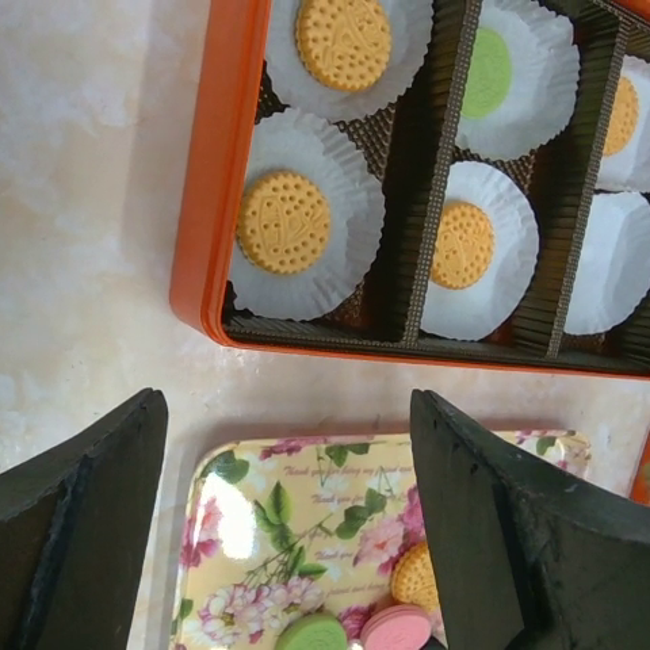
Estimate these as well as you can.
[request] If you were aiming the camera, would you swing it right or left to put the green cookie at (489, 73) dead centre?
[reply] Right.
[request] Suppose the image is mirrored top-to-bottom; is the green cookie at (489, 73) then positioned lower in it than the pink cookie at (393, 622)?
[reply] Yes.
